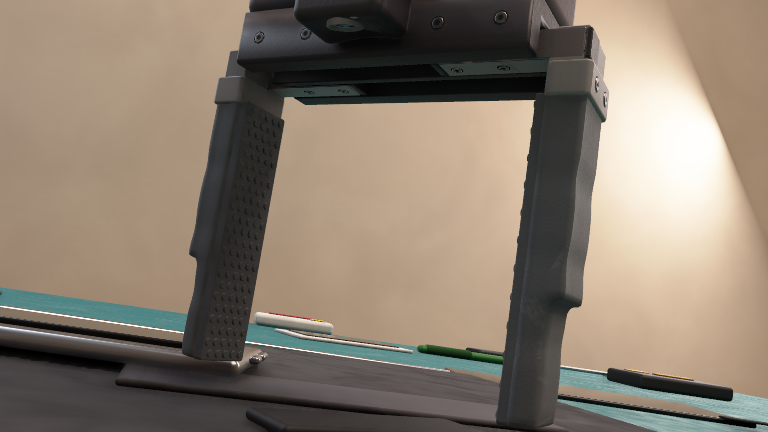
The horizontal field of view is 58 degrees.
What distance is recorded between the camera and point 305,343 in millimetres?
873

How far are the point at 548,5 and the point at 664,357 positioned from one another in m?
2.211

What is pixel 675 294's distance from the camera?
2232mm

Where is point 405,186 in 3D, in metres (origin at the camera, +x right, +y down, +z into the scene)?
(0.062, -0.085, 2.000)

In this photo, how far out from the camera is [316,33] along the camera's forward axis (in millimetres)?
225

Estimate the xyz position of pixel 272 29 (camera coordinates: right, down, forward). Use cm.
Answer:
(-4.0, -6.7, 24.9)

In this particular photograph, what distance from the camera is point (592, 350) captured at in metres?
2.125

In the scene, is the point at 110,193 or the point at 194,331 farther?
the point at 110,193

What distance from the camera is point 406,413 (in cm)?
26.7

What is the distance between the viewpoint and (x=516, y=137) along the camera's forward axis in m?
2.120

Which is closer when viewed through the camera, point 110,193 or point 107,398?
point 107,398

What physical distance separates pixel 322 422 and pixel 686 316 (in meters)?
2.279

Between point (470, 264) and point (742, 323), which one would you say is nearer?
point (470, 264)

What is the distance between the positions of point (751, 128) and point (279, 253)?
1.685 meters

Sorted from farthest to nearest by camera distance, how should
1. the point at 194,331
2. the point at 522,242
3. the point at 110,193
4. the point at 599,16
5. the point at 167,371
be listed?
1. the point at 599,16
2. the point at 110,193
3. the point at 167,371
4. the point at 194,331
5. the point at 522,242

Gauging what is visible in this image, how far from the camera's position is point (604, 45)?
2.245m

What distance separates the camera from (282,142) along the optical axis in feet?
6.260

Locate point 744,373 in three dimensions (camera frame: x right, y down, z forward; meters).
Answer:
(1.190, 0.520, 2.280)

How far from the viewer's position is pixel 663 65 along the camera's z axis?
2.305 meters

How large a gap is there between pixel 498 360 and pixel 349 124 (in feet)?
3.357

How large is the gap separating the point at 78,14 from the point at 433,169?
1.040 meters

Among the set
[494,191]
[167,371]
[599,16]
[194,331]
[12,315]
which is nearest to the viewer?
[194,331]

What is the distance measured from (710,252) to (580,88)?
2330 mm
